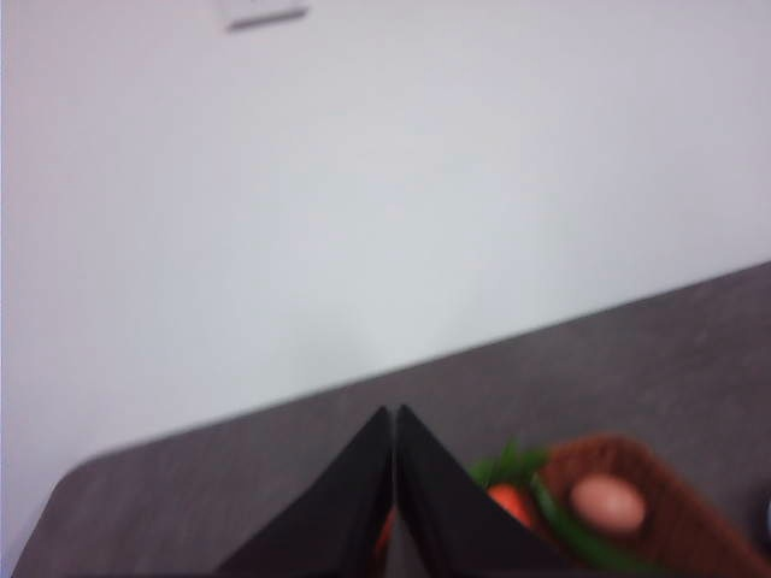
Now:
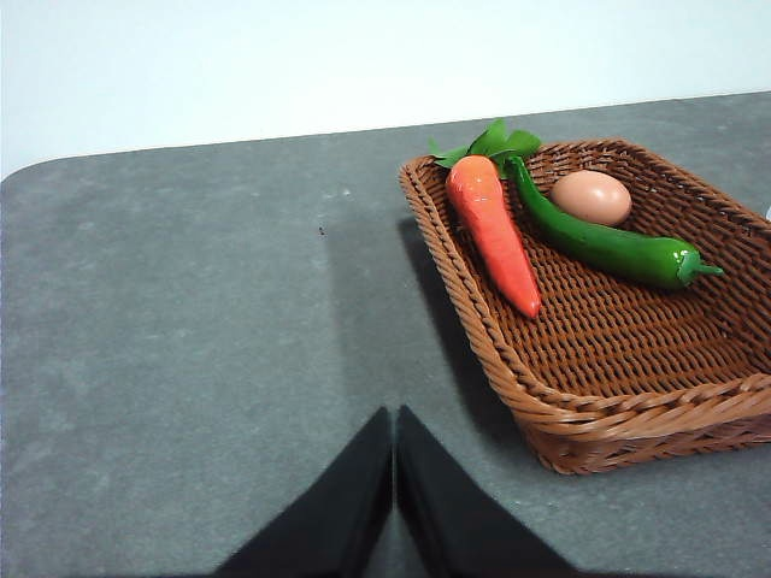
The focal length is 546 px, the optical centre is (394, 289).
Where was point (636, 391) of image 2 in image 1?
out of view
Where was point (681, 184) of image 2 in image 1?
[684, 504]
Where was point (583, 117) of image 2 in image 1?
[571, 334]
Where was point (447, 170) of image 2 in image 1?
hidden
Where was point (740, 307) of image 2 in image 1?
out of view
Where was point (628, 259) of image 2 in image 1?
out of view
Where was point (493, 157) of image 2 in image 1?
[510, 480]
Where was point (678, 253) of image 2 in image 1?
out of view
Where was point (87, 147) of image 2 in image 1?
[122, 441]
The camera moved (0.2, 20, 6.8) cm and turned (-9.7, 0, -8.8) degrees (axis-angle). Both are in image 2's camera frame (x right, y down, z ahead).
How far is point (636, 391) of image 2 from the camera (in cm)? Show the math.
Same point in image 1: out of view, so can't triangulate
Depth ≈ 28.4 cm
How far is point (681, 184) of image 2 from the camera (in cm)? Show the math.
Same point in image 1: (684, 504)
Lens distortion: small
Without the rotation = (684, 504) rotated by (9.7, 0, 8.8) degrees = (640, 442)
Disparity in y = 442 - 184 = 258 px
Pixels from centre = 442 - 289 = 153 px
Depth = (focal length * move down - pixels from centre * move ahead) / disparity = (546 * 20 - 153 * 6.8) / 258 = (10920 - 1040.4) / 258 = 9879.6 / 258 = 38.3 cm
